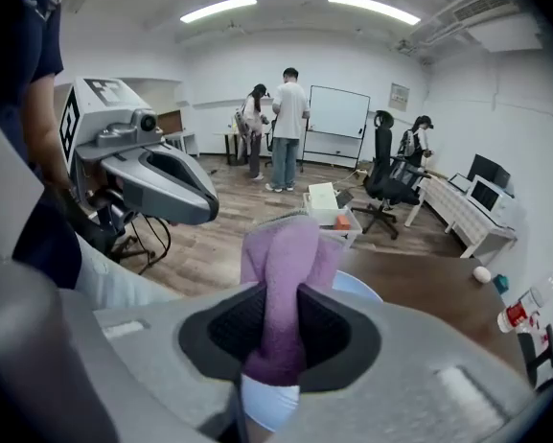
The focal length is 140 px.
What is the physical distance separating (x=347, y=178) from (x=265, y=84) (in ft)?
9.257

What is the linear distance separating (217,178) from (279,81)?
255.9 cm

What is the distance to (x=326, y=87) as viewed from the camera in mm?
2107

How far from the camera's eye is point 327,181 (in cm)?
265.1

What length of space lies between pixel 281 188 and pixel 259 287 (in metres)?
2.187

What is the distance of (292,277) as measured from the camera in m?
0.101

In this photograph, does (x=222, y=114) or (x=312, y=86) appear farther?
(x=222, y=114)

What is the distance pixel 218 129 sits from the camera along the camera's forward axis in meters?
3.248

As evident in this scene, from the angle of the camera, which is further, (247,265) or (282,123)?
(282,123)

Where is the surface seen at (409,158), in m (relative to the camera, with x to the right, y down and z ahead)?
(2.257, -1.027, 1.774)

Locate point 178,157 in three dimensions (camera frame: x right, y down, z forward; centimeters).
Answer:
(-10.6, -6.7, 13.0)

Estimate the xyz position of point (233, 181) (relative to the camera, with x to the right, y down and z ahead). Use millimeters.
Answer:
(-765, -698, 2436)

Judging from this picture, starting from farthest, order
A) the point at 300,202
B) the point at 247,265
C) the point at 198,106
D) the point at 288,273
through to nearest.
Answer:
1. the point at 198,106
2. the point at 300,202
3. the point at 247,265
4. the point at 288,273

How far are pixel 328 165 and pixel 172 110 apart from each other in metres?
4.725

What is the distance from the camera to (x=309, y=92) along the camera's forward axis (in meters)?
2.357

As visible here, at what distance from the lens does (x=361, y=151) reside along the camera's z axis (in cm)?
294.2

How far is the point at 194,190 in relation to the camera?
10.9 centimetres

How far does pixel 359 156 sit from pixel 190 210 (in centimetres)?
392.1

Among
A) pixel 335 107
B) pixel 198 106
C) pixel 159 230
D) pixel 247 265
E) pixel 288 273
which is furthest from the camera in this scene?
pixel 198 106

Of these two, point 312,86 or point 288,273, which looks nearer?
point 288,273

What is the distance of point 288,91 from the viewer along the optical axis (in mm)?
1359

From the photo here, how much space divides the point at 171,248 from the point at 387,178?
225.5 cm

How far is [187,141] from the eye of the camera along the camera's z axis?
11.615 feet
